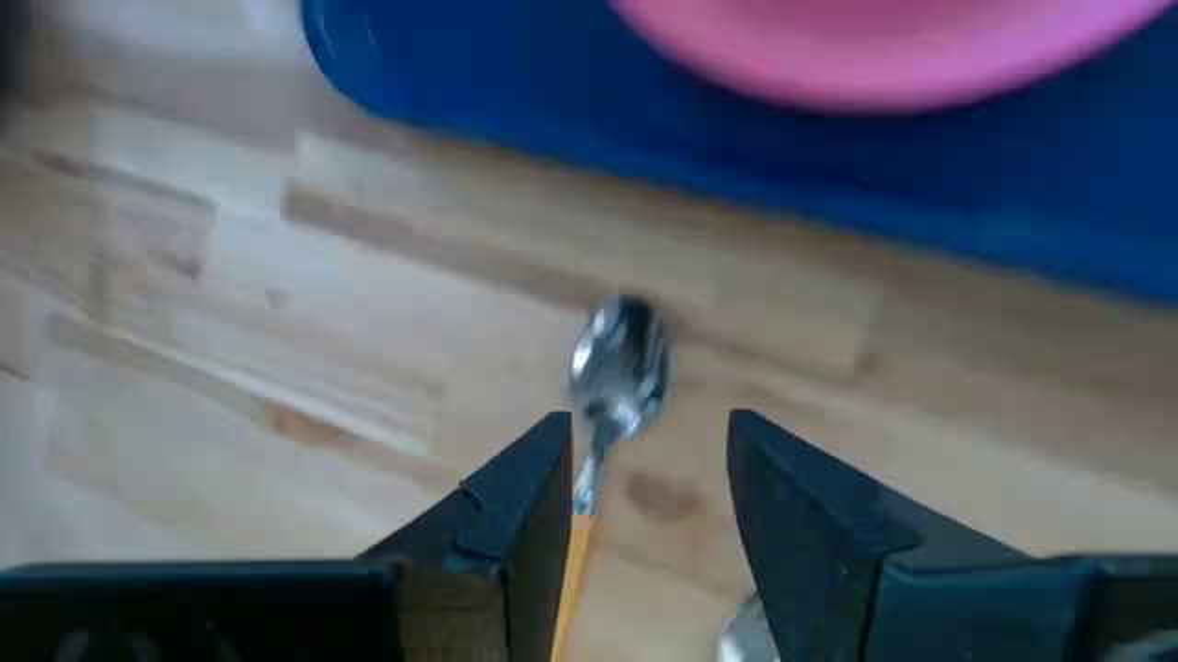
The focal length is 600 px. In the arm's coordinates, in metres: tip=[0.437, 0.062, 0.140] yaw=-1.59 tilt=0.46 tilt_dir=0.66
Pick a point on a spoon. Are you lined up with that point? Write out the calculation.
Spoon: at (617, 374)
Where the gripper would land: (730, 374)
Gap right in the picture ≈ -0.045 m
Gap up in the picture ≈ 0.000 m
Picture right, in the arm's axes = (cos(yaw), sin(yaw)) = (cos(-1.59), sin(-1.59)) = (-0.019, -1.000)
Picture up, in the arm's axes = (-sin(yaw), cos(yaw)) = (1.000, -0.019)
Move = gap right × picture right + gap up × picture up = -0.045 × (-0.019, -1.000) + 0.000 × (1.000, -0.019) = (0.001, 0.045) m
New position = tip + move = (0.437, 0.062) + (0.001, 0.045) = (0.438, 0.107) m
Length of the move = √(0.001² + 0.045²) = 0.045 m
Lined up (within 0.02 m)? 0.045 ≥ 0.02, so no
